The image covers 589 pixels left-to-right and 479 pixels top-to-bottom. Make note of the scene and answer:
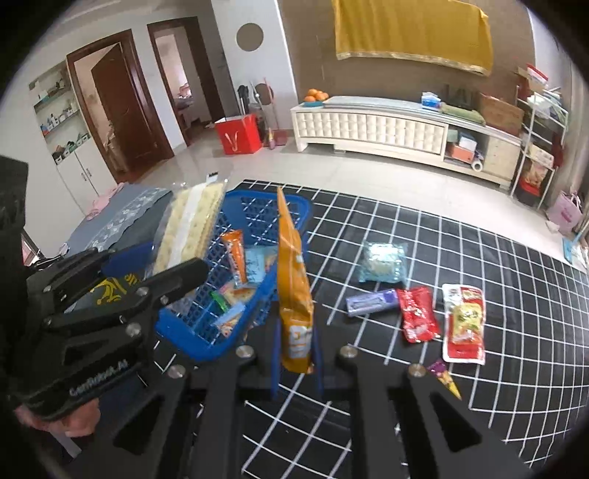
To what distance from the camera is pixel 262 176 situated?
62.43 inches

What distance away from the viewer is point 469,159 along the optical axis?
110.8cm

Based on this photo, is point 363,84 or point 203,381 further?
point 363,84

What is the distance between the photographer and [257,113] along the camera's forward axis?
1818 millimetres

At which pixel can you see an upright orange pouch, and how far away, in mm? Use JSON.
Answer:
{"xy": [293, 287], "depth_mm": 104}

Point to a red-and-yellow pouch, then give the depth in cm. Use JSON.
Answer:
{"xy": [464, 324], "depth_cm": 25.4}

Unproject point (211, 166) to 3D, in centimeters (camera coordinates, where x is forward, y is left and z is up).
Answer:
(193.4, 80.0, 80.1)

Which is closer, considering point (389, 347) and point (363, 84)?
point (389, 347)

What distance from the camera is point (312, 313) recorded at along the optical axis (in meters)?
0.104

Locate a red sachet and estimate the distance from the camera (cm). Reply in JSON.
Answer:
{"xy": [418, 313], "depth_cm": 29.6}

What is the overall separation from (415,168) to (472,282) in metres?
1.335

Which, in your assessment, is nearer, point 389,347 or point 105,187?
point 389,347

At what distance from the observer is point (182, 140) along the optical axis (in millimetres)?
2598

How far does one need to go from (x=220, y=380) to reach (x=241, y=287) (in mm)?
300

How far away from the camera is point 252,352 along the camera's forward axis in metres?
0.077

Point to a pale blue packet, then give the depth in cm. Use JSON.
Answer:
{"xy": [383, 262], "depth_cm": 34.1}

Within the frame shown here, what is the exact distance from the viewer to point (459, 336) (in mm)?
247

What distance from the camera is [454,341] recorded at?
247 millimetres

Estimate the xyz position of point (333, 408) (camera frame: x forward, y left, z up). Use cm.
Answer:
(23.8, -5.0, -20.4)

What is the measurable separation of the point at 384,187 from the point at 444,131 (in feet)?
2.014

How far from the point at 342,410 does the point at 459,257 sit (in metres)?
0.342

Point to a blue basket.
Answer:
(206,343)
